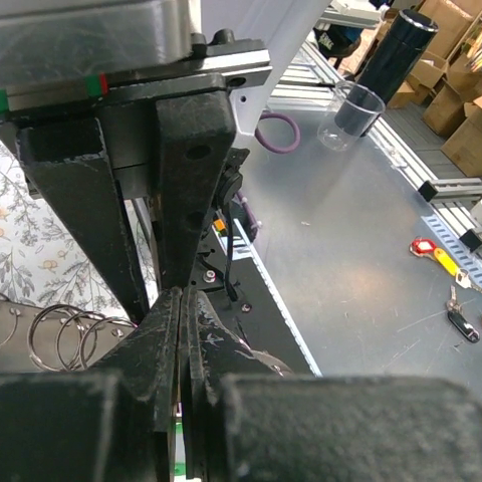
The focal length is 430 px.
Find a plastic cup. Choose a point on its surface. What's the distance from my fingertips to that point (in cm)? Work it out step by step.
Where the fingertips would meet: pixel (185, 300), depth ≈ 14.9 cm
Plastic cup: pixel (356, 107), depth ≈ 66.6 cm
Ahead = object depth − fingertip depth = 66.6 − 14.9 = 51.7 cm
Right of the fingertips ≈ 25.8 cm
Down from the fingertips ≈ -23.2 cm
Distance = √(ahead² + right² + down²) = √(51.7² + 25.8² + (-23.2)²) = 62.3 cm
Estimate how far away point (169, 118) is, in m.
0.111
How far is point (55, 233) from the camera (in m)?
0.480
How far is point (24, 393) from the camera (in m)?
0.032
